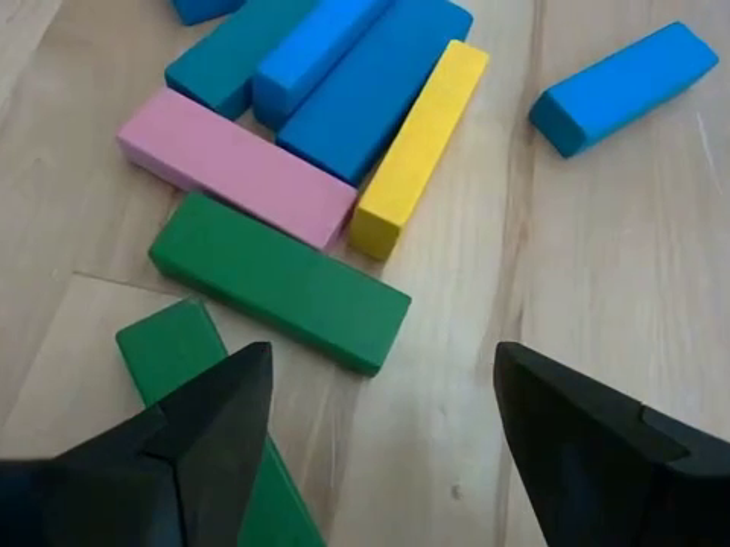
- What's the camera depth reading for the spot at 414,187?
- Roughly 14.9 cm
- What's the z-distance of the spot at 539,158 from the camera?
- Roughly 18.9 cm
- I want to know how far the spot at 709,204 is from the camera.
- Roughly 19.2 cm
- Estimate the true distance between the spot at 539,158 and the spot at 414,187.
- Roughly 6.6 cm
- Give an estimate of the distance between the spot at 613,35 and the spot at 709,204.
- Roughly 8.4 cm
- Does the camera see the spot at 379,494 at a greater distance than the spot at 613,35? Write 1 for yes and 0 for no.
- 0
- How much is the distance from the spot at 633,524 to the spot at 406,473?
- Roughly 8.4 cm
